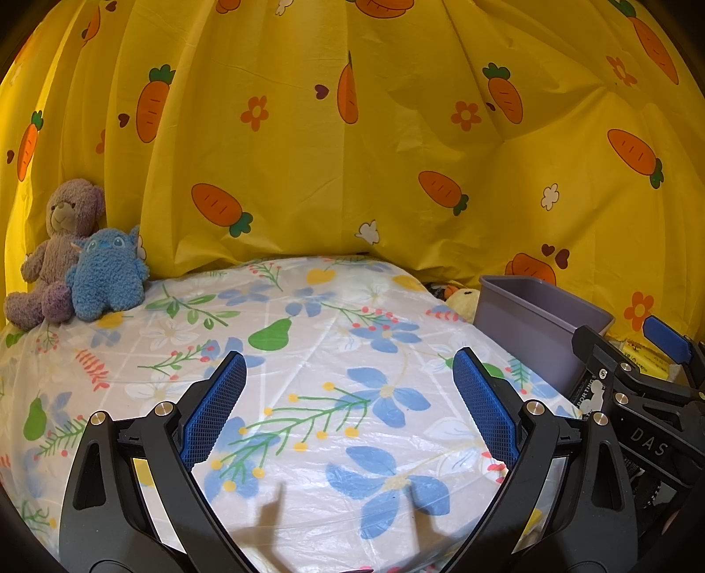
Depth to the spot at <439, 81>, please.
The camera is 49.5 centimetres from the spot at <439, 81>.
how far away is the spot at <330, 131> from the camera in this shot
Around 46.1 centimetres.
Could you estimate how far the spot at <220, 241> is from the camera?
About 58.4 centimetres from the camera.
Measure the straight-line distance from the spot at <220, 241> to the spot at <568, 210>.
Looks like 83.3 centimetres.
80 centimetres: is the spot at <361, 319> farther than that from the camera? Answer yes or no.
no
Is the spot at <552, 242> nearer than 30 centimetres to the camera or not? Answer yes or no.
no
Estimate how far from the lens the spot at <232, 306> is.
I'd estimate 44.7 centimetres.
